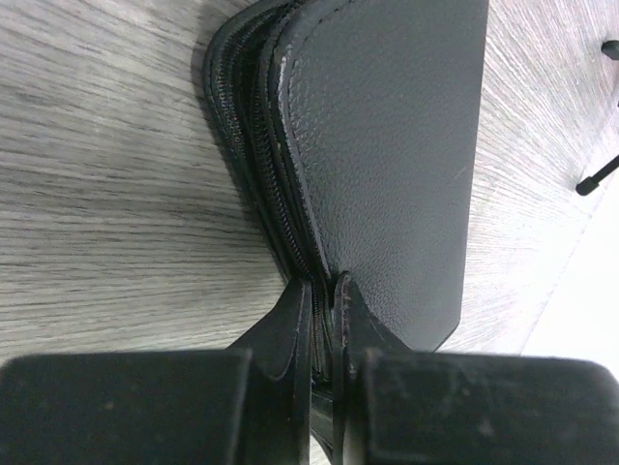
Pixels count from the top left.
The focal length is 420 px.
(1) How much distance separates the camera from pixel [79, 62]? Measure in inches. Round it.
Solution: About 3 in.
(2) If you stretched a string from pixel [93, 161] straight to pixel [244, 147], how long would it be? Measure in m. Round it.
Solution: About 0.04 m, straight-line.
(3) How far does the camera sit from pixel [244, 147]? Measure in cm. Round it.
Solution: Its depth is about 12 cm.
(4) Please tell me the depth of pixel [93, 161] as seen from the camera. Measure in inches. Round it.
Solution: I'd estimate 4 in.
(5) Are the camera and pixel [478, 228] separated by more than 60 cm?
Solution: No.
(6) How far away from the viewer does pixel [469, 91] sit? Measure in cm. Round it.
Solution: The depth is 19 cm.
